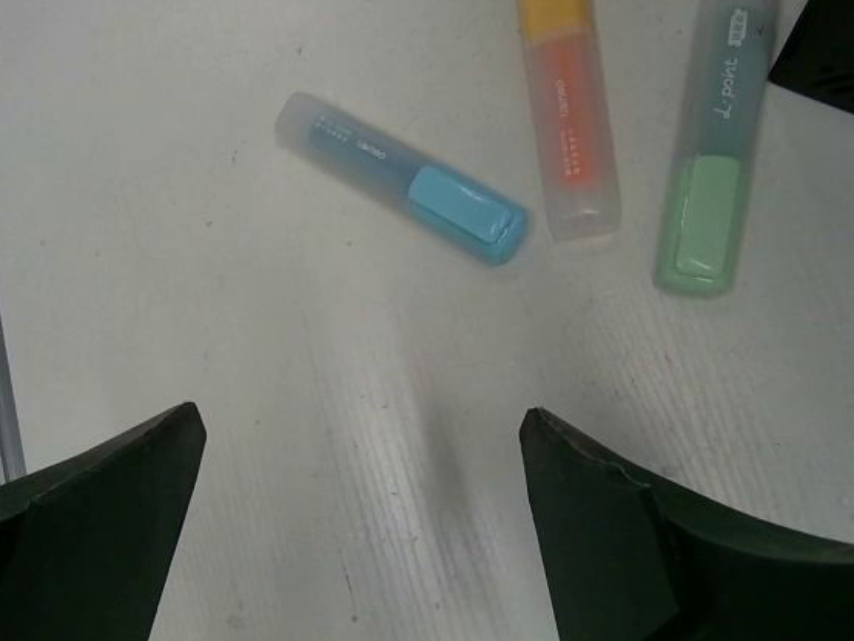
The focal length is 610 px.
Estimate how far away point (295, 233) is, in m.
0.27
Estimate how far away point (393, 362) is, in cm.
24.6
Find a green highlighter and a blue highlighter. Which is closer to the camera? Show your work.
Green highlighter: pixel (712, 168), depth: about 20.0 cm
Blue highlighter: pixel (466, 211), depth: about 22.6 cm
Comparison: 20.0 < 22.6
Closer to the camera: green highlighter
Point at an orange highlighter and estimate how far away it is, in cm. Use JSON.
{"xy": [555, 3], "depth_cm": 22.1}
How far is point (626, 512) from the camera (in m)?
0.09
